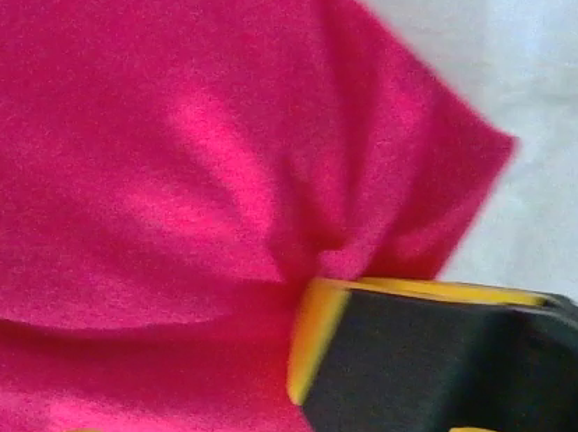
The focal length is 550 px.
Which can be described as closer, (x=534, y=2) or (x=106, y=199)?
(x=106, y=199)

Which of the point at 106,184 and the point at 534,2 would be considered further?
the point at 534,2

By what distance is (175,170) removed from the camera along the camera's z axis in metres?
0.132

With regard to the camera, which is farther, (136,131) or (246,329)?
(246,329)

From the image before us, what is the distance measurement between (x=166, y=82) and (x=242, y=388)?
87 mm

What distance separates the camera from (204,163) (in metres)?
0.135

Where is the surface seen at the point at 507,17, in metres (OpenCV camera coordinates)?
(0.078, -0.071, 0.202)

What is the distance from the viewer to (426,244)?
186 millimetres

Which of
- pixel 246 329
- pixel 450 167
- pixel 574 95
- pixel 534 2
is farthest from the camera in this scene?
pixel 574 95

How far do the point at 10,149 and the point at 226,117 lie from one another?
0.162 feet

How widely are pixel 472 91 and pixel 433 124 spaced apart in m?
0.041

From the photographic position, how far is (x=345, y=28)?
153 mm

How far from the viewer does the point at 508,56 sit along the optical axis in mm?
208

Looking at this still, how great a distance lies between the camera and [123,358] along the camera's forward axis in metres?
0.138

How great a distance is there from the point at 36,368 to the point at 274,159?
0.078 m

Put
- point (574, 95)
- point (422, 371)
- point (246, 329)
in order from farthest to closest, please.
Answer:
point (574, 95) → point (246, 329) → point (422, 371)

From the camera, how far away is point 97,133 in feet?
0.400

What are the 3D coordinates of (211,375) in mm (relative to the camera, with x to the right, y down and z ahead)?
(-22, 45, 151)

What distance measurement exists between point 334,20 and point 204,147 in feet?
0.168

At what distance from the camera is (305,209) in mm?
157

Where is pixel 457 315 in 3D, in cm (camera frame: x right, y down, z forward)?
(3.6, 2.2, 11.8)

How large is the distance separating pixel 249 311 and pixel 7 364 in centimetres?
6.4

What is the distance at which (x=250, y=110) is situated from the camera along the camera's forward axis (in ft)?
0.458
